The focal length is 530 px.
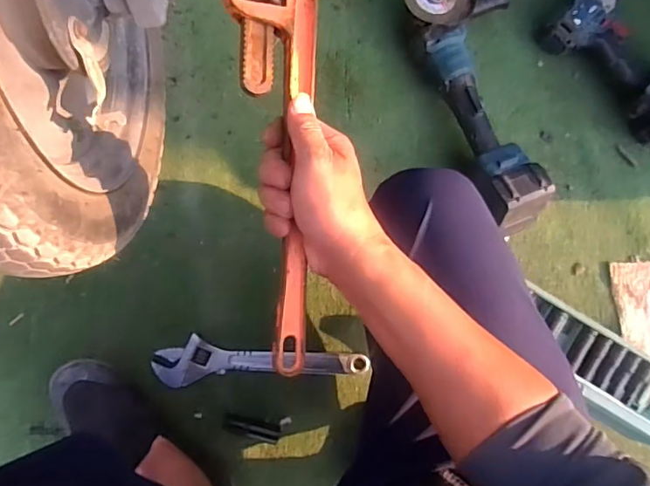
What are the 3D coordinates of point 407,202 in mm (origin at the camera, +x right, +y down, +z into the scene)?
(86, -43, 556)

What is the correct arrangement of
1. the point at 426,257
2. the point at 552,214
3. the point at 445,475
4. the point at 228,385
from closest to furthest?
1. the point at 445,475
2. the point at 426,257
3. the point at 228,385
4. the point at 552,214

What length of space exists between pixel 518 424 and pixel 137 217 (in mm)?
369

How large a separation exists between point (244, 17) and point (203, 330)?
0.452 m

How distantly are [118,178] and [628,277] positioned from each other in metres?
0.734

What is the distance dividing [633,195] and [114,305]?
78.4 cm

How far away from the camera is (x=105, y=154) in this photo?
0.493 m

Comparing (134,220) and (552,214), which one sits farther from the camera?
(552,214)

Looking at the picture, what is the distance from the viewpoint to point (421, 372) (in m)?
0.381

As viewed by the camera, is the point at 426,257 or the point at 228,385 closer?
the point at 426,257

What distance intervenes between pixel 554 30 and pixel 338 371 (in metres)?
0.591

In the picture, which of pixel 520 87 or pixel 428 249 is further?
pixel 520 87

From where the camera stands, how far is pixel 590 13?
2.560 ft

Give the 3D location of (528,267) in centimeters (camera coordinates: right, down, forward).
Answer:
(30.6, 3.5, 81.4)

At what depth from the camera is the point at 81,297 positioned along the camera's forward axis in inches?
28.10

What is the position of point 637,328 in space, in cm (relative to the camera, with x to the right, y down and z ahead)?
(46.1, 12.4, 81.2)

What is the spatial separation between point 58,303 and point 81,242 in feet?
1.243

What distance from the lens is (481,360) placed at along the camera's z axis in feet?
1.213

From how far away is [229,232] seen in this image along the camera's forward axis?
0.740 metres

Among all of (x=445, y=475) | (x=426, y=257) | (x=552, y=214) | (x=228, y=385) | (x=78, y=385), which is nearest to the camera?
(x=445, y=475)

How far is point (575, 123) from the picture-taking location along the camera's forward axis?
2.705 ft

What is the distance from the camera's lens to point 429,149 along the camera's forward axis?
79.2 cm

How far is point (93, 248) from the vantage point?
1.334ft
